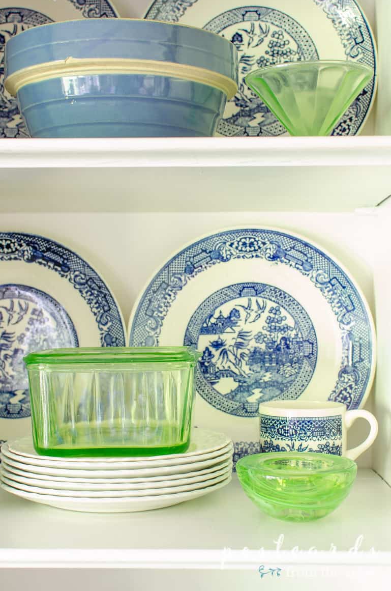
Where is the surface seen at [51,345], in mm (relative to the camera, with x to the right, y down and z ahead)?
(-218, 76, 975)

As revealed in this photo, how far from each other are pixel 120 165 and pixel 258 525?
442 millimetres

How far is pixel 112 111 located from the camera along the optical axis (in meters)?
0.75

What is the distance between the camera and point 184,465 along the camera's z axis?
29.9 inches

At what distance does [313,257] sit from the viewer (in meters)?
0.98

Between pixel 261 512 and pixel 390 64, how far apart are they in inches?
24.8

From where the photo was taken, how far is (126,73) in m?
0.74

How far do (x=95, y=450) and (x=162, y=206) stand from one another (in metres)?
0.38

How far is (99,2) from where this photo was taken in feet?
3.24

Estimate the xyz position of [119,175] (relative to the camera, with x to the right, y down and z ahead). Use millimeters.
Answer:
(-92, -146, 785)

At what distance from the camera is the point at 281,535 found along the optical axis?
0.71 metres

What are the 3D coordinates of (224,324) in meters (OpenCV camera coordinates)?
(0.04, 0.04, 0.98)

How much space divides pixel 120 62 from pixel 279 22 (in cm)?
37

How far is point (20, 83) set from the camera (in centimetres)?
79

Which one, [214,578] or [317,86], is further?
[214,578]

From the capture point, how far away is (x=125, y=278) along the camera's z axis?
1008 mm

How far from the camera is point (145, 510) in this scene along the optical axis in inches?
31.1

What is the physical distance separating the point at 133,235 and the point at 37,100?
0.96 ft

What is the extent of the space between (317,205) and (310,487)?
1.40 feet

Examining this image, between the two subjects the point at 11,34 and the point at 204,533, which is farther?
the point at 11,34

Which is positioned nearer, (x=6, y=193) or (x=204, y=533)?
(x=204, y=533)
